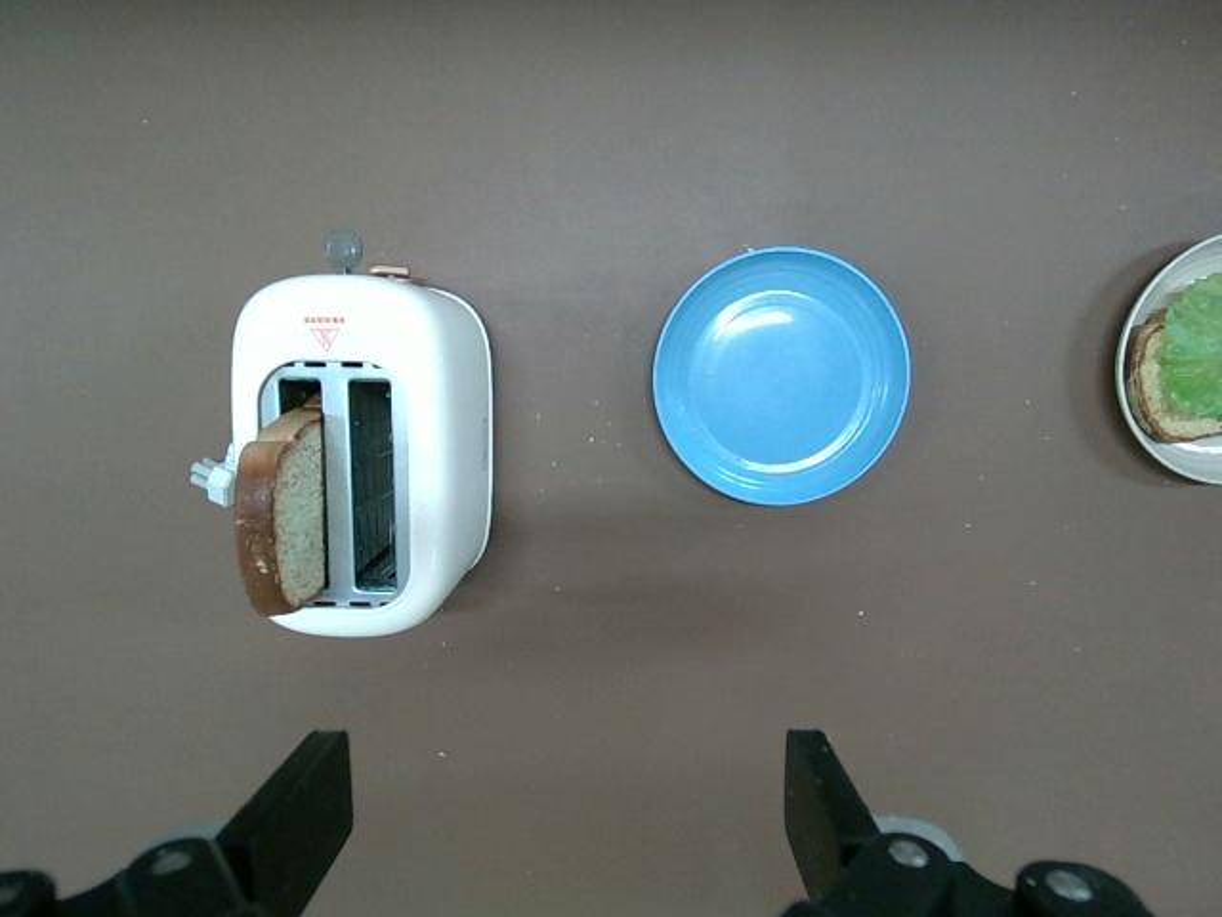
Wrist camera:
A robot computes the horizontal offset from the toaster to the ruffled green lettuce leaf in image pixels, with x increasing rightward. Is that offset positive or negative?
Answer:
Positive
If the gripper were directly over the ruffled green lettuce leaf but should be over the toaster, which way should it shift to correct the error, left or right?
Answer:
Left
